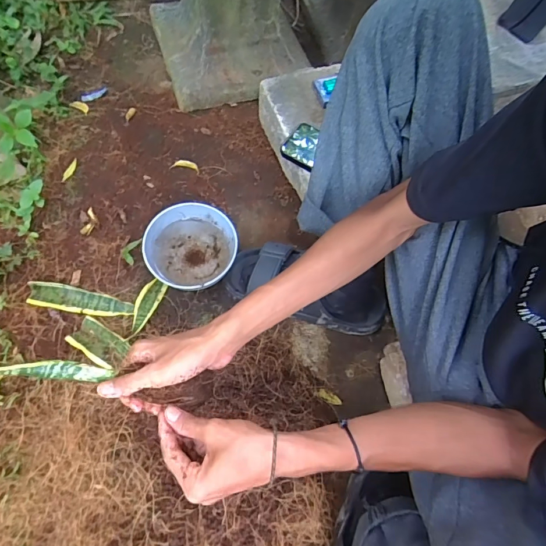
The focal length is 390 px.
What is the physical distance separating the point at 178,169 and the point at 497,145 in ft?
1.952

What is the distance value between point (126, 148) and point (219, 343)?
0.560 m

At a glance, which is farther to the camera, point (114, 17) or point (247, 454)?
point (114, 17)

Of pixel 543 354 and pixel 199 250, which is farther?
pixel 199 250

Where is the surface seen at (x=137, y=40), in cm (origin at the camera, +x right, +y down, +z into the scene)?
(-31.8, -54.3, 90.9)

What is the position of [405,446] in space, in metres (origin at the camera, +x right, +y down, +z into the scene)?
(0.119, 0.156, 0.351)

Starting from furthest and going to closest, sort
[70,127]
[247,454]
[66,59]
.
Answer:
[66,59] → [70,127] → [247,454]

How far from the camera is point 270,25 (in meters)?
0.791

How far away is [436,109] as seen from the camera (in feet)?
1.221

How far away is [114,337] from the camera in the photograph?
0.614 metres

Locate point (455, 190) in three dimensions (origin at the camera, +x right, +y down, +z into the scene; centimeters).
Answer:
(15.7, -7.1, 33.4)

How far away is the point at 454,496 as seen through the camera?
36.4 centimetres

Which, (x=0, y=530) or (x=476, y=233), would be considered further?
(x=0, y=530)

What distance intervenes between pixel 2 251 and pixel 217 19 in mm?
579

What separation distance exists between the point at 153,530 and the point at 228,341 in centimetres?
31.9

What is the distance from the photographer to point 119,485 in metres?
0.532

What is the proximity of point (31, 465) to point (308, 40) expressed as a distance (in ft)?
3.311

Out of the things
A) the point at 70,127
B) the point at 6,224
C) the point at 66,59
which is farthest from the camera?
the point at 66,59

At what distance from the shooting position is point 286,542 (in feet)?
1.703

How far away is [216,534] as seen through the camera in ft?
1.624

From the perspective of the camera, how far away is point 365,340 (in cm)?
67.2

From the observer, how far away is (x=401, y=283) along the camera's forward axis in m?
0.491

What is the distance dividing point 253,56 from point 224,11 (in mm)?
104
